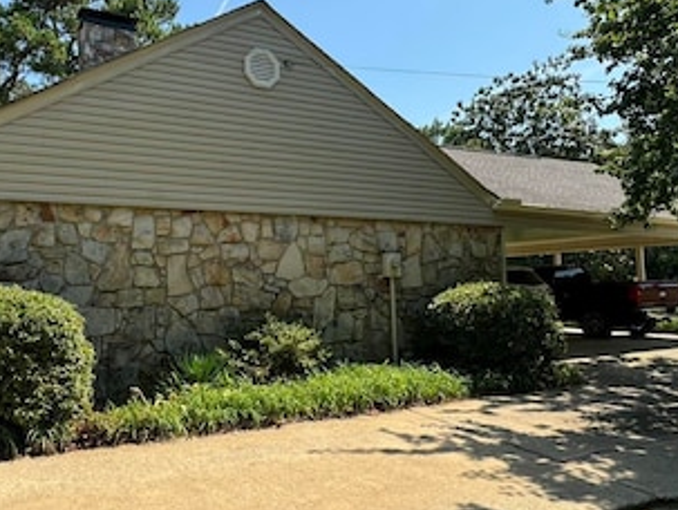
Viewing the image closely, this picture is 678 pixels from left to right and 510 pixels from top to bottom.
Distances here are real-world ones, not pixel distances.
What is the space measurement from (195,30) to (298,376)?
4652 millimetres

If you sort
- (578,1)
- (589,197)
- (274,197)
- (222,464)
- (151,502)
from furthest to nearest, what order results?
(589,197), (578,1), (274,197), (222,464), (151,502)

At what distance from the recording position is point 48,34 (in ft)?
60.2

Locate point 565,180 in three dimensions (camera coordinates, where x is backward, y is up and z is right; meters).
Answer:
(-14.83, 1.69, 4.87)

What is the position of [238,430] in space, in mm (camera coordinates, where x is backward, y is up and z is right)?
(-6010, -1716, -1025)

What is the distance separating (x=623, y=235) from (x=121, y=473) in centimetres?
1360

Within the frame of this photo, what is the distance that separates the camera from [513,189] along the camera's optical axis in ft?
41.0

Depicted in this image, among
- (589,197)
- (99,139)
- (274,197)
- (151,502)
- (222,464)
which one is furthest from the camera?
(589,197)

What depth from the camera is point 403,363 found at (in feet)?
29.4

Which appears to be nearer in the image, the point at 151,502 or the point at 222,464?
the point at 151,502

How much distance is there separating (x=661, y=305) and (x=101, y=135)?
52.5 ft

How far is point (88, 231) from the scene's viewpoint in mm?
6913

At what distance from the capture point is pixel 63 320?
5329mm

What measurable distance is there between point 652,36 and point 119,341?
770cm

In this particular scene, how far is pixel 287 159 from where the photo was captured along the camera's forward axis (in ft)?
27.9

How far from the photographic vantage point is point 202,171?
775 cm

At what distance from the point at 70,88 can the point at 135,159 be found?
3.65ft

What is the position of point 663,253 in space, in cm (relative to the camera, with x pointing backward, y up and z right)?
(-3473, 10, 1607)

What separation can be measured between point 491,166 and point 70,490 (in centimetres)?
1208

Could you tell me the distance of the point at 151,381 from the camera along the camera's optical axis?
7237 millimetres

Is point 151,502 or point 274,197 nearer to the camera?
point 151,502

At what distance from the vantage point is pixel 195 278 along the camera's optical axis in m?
7.70

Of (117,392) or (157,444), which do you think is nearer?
(157,444)
